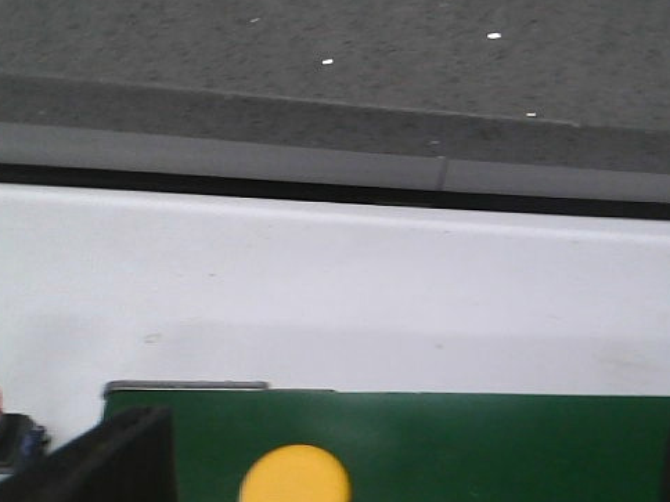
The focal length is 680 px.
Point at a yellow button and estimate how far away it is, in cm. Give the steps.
Pixel: (295, 487)
Opposite edges: (238, 499), (349, 499)
Apparent size = 349 - 238 = 111 px
Actual size ~ 3.9 cm
Distance from the camera = focal length * actual size / apparent size = 680 * 3.9 / 111 = 23.9 cm
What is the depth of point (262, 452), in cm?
31.8
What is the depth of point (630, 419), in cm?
34.9
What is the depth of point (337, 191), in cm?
50.0
